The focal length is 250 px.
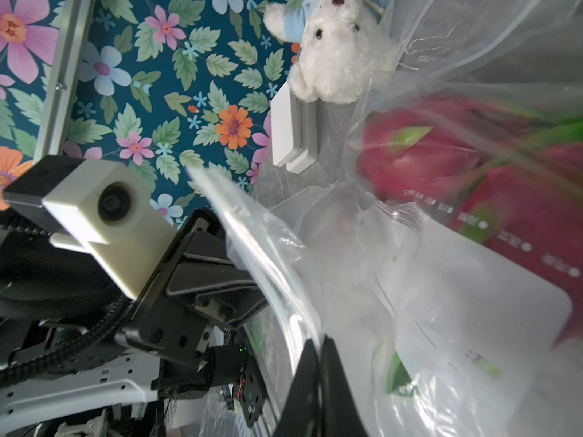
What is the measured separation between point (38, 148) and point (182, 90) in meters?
0.285

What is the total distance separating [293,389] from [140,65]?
2.194ft

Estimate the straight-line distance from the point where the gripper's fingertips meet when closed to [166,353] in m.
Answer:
0.119

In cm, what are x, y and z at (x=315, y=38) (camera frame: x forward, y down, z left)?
(29.9, -20.8, -3.1)

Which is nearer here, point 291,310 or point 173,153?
point 291,310

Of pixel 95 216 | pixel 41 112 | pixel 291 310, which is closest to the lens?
pixel 291 310

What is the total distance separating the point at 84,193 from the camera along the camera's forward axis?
0.124 m

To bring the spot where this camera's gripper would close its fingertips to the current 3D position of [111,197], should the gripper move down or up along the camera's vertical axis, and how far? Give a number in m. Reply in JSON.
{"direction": "up", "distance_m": 0.059}

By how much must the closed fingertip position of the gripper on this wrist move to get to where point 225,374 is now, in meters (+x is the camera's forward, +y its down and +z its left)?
(0.367, 0.217, 0.126)

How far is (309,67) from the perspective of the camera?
0.310 m

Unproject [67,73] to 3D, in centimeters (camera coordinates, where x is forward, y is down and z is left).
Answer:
(48.1, -25.0, 41.0)

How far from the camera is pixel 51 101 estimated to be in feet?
1.578

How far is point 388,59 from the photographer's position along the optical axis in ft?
0.948

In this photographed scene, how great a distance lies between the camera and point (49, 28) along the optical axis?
47.8cm

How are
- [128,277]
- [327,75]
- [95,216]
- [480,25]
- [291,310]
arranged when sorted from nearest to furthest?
[291,310] → [95,216] → [128,277] → [480,25] → [327,75]

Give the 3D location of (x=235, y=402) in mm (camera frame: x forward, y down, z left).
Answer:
(486, 329, 104)

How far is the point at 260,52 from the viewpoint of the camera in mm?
615

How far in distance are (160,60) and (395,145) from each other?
1.906ft

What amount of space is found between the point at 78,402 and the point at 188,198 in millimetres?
430

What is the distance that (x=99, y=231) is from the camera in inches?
5.11

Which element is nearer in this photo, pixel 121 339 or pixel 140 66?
pixel 121 339

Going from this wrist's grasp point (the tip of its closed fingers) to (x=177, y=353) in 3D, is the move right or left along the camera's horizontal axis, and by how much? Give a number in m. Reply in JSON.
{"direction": "left", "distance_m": 0.084}

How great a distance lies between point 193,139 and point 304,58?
0.407 m

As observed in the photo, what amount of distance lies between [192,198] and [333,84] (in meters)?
0.503

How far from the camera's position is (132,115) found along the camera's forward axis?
0.568 metres

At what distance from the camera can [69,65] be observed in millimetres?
479

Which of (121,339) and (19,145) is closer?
(121,339)
